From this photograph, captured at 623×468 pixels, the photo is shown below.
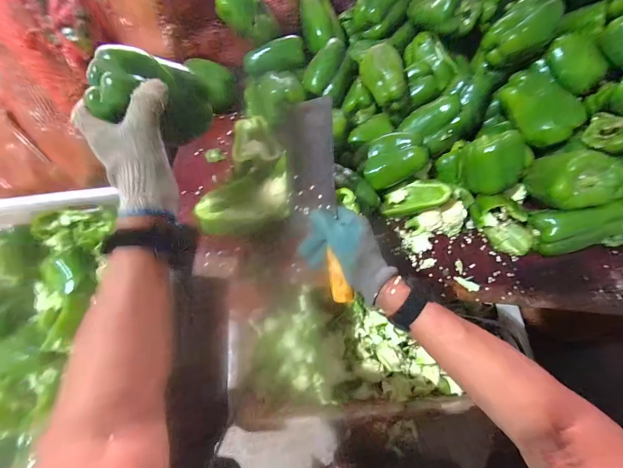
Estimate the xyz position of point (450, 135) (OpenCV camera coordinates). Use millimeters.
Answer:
(219, -155, 429)

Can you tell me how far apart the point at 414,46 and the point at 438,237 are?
340mm

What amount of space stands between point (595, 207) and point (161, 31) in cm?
71.2

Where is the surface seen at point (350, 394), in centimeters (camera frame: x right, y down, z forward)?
(7.1, 29.5, 50.1)

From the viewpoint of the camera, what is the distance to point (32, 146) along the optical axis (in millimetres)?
583

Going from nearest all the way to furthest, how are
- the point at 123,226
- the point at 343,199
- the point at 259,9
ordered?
1. the point at 123,226
2. the point at 343,199
3. the point at 259,9

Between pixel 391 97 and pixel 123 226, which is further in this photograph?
pixel 391 97

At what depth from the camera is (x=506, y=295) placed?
42.6cm

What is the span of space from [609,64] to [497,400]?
0.516 meters

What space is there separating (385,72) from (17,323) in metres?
0.781

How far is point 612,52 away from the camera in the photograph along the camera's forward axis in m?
0.403

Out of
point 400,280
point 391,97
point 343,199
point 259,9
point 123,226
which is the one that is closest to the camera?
point 123,226

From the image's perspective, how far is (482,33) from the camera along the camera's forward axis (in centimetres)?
44.2

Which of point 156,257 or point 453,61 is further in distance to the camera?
point 453,61

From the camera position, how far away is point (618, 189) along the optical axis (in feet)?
1.244

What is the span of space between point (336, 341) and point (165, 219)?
39.0 cm

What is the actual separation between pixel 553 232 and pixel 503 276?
0.303ft

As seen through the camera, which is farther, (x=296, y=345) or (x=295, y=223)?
(x=296, y=345)

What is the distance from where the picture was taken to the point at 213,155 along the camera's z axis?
493 millimetres

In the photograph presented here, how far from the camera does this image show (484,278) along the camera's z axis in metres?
0.436

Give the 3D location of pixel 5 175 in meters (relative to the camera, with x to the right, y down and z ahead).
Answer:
(-0.716, -0.135, 0.639)

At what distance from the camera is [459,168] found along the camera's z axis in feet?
1.408

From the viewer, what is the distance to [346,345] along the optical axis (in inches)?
20.88
